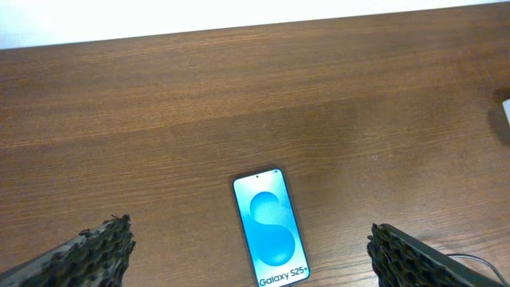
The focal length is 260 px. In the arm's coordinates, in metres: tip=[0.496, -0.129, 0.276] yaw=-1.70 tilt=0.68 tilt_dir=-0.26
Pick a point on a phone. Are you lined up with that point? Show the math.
Phone: at (268, 219)
Going straight down, the gripper lands at: (232, 210)
Gap right in the image ≈ 0.050 m
Gap up in the image ≈ -0.012 m
Image right, in the arm's axes = (cos(yaw), sin(yaw)) = (cos(-1.70), sin(-1.70)) = (-0.129, -0.992)
Image up, in the arm's axes = (-sin(yaw), cos(yaw)) = (0.992, -0.129)
Move = gap right · image right + gap up · image up = 0.050 · (-0.129, -0.992) + (-0.012) · (0.992, -0.129) = (-0.018, -0.048) m
New position = tip + move = (0.496, -0.129) + (-0.018, -0.048) = (0.478, -0.177) m
Distance to move = √((-0.018)² + (-0.048)²) = 0.051 m
Lined up (within 0.02 m)? 0.051 ≥ 0.02, so no
